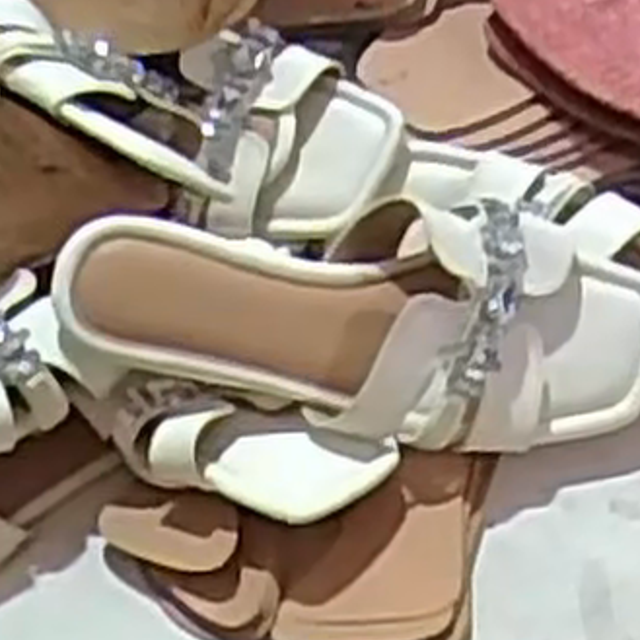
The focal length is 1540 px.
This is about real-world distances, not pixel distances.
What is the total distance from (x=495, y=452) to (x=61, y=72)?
23.8 centimetres

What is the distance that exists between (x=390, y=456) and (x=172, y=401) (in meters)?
0.09

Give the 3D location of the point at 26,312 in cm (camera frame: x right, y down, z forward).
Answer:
(-11.8, -0.3, 62.2)

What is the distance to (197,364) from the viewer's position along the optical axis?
24.58 inches

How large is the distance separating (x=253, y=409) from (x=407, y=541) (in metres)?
0.08

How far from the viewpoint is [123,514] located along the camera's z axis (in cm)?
63.8

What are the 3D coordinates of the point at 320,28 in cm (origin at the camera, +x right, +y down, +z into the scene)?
(0.0, -14.1, 73.7)

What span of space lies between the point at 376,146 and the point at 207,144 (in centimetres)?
7.6

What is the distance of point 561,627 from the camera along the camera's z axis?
60.0 cm

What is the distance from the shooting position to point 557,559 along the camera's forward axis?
0.62m

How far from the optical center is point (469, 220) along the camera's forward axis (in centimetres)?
61.3

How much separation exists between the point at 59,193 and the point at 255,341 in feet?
0.38

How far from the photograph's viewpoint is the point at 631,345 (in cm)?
63.8

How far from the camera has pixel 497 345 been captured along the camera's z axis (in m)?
0.61

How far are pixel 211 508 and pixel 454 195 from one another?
0.551ft

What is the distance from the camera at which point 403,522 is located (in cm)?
63.1

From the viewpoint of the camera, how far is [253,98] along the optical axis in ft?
2.27

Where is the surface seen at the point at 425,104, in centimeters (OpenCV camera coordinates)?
(4.9, -10.0, 70.7)
